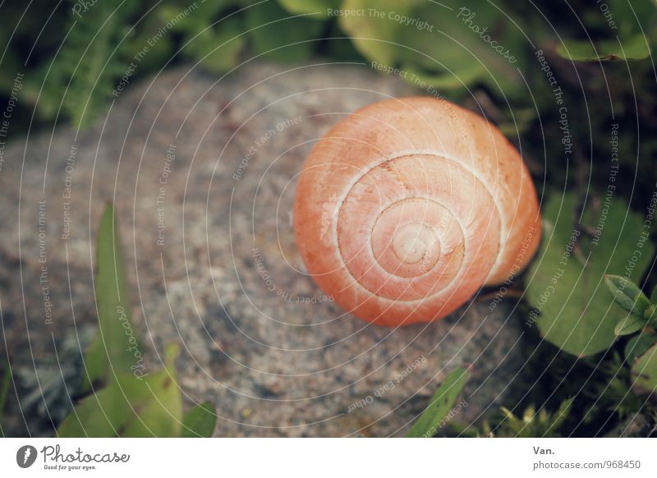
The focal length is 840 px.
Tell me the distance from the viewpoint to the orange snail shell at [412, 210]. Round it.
about 7 cm

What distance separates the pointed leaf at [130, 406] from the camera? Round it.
about 7 cm

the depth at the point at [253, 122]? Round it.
about 9 cm

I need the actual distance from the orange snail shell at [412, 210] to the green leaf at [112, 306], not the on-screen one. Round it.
about 3 cm

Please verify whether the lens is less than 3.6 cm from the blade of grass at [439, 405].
no

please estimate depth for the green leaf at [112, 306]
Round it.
about 8 cm

